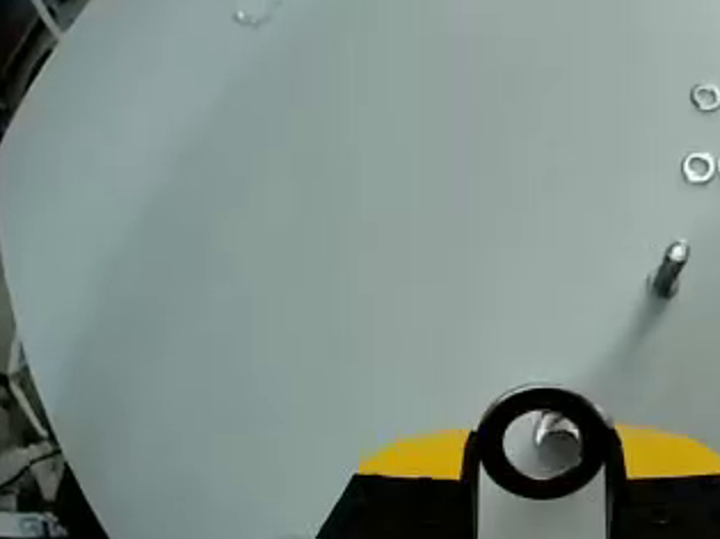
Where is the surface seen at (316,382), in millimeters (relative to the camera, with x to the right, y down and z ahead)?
(-30, 69, 295)

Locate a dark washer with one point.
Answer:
[542,405]

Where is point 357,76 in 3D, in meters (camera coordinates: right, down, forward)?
(-0.008, -0.142, 0.344)

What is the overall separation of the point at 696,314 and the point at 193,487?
0.36 metres

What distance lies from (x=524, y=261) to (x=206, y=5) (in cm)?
47.7

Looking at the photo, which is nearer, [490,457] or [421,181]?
[490,457]

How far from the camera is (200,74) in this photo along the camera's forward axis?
447 millimetres

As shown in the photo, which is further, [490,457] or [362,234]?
[362,234]

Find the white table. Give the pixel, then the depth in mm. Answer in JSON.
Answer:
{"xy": [346, 119], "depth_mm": 336}

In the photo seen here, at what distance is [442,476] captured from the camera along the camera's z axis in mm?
90

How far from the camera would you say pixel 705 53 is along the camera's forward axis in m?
0.23

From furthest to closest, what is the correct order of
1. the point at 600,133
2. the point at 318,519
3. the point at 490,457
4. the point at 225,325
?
1. the point at 225,325
2. the point at 318,519
3. the point at 600,133
4. the point at 490,457

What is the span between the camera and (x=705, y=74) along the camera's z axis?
223 mm

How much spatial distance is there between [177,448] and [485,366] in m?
0.25

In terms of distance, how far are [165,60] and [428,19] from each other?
331mm

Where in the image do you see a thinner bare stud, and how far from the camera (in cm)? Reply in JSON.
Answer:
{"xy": [670, 268], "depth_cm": 17.6}

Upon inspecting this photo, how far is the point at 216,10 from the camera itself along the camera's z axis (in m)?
0.48

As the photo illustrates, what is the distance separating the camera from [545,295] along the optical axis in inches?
9.53

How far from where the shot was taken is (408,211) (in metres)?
0.29

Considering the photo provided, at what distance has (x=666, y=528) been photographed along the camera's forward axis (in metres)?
0.06
